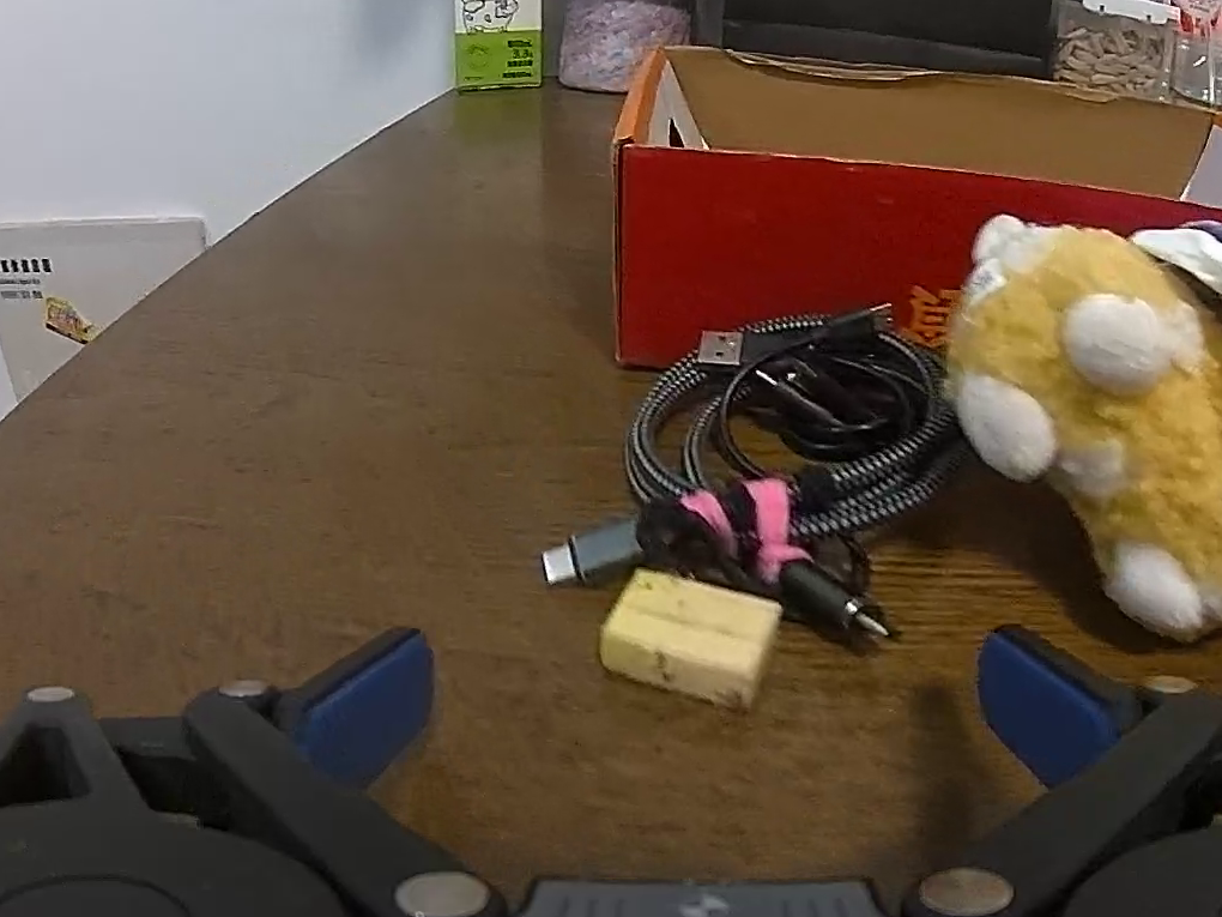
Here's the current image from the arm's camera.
If a lid made to fit the yellowish block at x=684, y=637 were put over the plush toy, would it be too small?
Answer: Yes
Cropping slivers off the image's upper edge, which object is lost sooner, the plush toy or the yellowish block at x=684, y=637?
Answer: The plush toy
A curtain drawn across the picture starting from the left side would cover which first, the plush toy or the yellowish block at x=684, y=637?
Answer: The yellowish block
Which direction, right or left in the image, do you nudge the yellowish block at x=684, y=637 to move it nearer the plush toy?
Answer: Right
Suppose a life-size photo of the plush toy is scaled to the real-world size of the yellowish block at x=684, y=637. Does it get enlarged?
Answer: No
